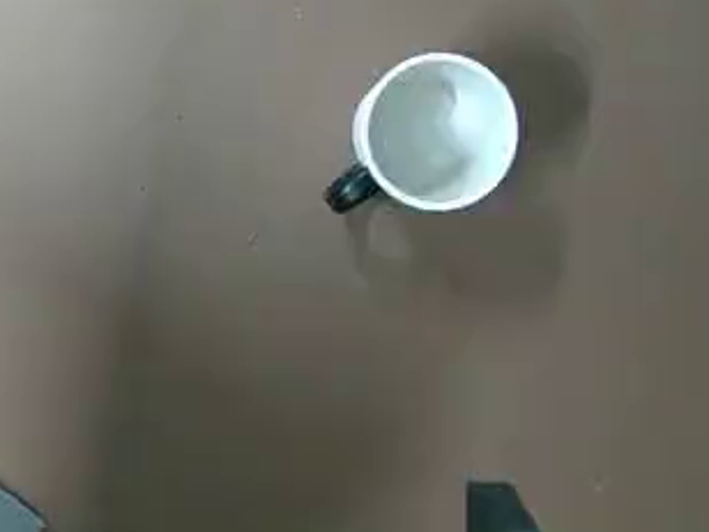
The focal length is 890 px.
Q1. Please tell me the depth of the spot at pixel 677,173 as seen from the camera. Use inches. Use a full sentence.
A1. The spot at pixel 677,173 has a depth from the camera of 25.5 inches.

Q2. Please tell me the depth of the spot at pixel 325,514 as seen from the camera. Use inches. Use a full sentence.
A2. The spot at pixel 325,514 has a depth from the camera of 25.7 inches.

Q3. Please tell me the depth of the spot at pixel 618,484 as seen from the camera. Use inches. Use a full sentence.
A3. The spot at pixel 618,484 has a depth from the camera of 26.5 inches.

Q4. Please tell me the depth of the spot at pixel 100,111 as seen from the camera. Use inches. Use a full sentence.
A4. The spot at pixel 100,111 has a depth from the camera of 23.5 inches.

Q5. Please tell me the depth of the spot at pixel 224,229 as seen from the camera. Use inches. Use a full sentence.
A5. The spot at pixel 224,229 has a depth from the camera of 24.3 inches.

Q6. Please tell me the depth of the spot at pixel 130,523 as seen from the camera. Use inches. Use a full sentence.
A6. The spot at pixel 130,523 has a depth from the camera of 25.1 inches.

Q7. what is distance of the spot at pixel 194,111 to the camera
Use inches. Use a full sentence.
A7. The camera sees the spot at pixel 194,111 at a depth of 23.8 inches.

